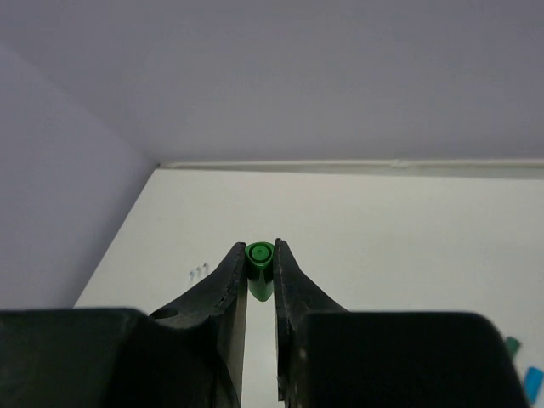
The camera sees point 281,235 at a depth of 53.4 cm.
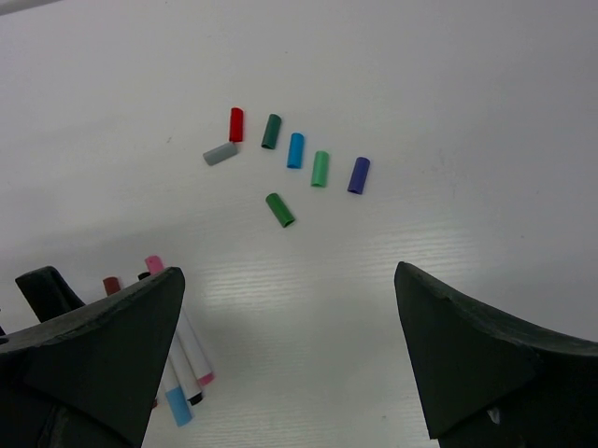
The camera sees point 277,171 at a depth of 33.3 cm.
